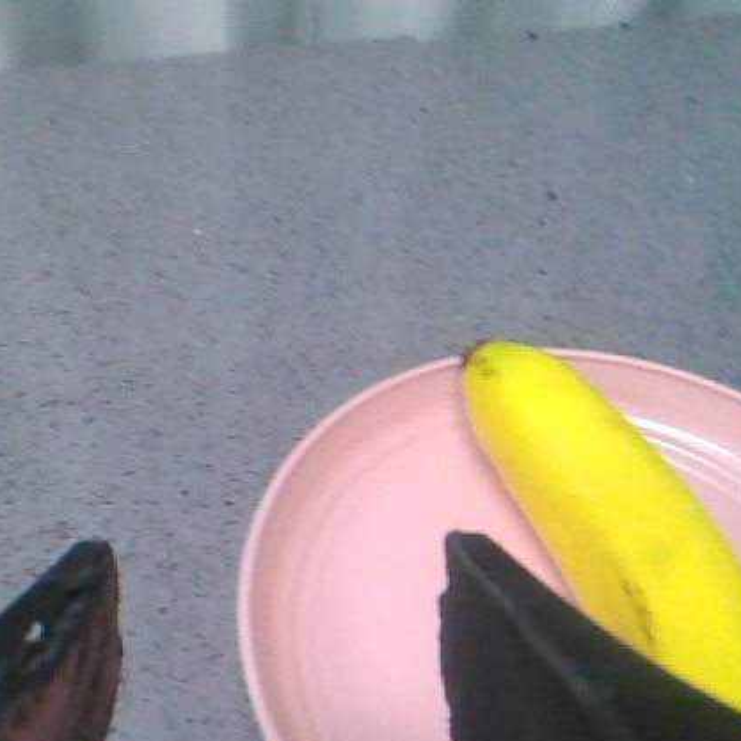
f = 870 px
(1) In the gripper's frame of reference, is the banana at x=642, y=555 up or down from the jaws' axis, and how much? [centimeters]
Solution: It's 5.2 centimeters down.
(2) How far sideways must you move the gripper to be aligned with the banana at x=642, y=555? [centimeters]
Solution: 9.9 centimeters right, roughly.
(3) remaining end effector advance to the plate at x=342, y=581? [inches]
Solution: Close to 5.5 inches.
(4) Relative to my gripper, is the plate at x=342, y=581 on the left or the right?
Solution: The answer is right.
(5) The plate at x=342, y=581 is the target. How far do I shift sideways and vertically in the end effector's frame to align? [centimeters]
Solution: You'd move 2.2 centimeters right and 8.2 centimeters down.
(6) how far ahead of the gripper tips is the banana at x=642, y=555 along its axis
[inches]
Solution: About 4.2 inches along the axis.
